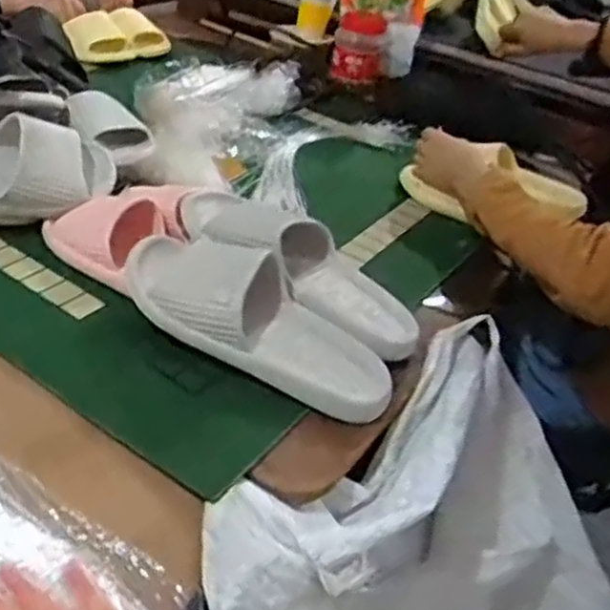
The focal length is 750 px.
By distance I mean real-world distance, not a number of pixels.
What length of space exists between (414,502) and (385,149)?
0.768 metres

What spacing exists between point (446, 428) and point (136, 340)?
316 millimetres

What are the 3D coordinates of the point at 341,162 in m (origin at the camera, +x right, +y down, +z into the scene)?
(0.059, -0.246, 1.293)

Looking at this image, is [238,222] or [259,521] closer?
[259,521]

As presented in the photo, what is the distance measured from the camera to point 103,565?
0.544 meters

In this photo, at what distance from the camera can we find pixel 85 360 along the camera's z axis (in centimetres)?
74.6

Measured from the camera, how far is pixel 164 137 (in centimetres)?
112.9

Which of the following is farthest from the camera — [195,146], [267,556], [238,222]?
[195,146]

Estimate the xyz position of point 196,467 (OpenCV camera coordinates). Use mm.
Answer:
(-111, 161, 751)

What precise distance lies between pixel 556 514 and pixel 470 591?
16.2 cm

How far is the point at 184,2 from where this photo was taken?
1844mm

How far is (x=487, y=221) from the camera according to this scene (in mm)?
1027

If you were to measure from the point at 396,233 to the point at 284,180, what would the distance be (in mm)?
177

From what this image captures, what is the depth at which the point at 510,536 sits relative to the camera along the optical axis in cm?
88.7

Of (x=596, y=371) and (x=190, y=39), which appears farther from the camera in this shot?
(x=190, y=39)

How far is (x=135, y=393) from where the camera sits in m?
0.744

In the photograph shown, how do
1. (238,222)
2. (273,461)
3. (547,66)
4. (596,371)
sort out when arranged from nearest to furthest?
(273,461), (238,222), (596,371), (547,66)

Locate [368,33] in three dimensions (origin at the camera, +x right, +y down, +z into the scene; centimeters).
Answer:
(12.9, -56.4, 154.9)

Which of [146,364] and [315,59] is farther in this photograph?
[315,59]

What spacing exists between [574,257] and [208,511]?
542mm

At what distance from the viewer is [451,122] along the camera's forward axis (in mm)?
1772

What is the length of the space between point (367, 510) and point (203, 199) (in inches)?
15.25

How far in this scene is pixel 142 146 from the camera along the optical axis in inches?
39.13
